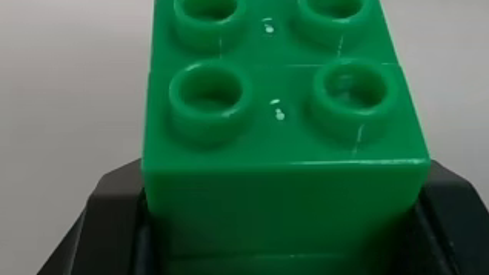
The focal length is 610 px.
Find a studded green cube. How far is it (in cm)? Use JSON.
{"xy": [286, 160], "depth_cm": 6.9}
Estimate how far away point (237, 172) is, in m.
0.07
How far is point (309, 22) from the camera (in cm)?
8.3
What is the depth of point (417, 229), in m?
0.07
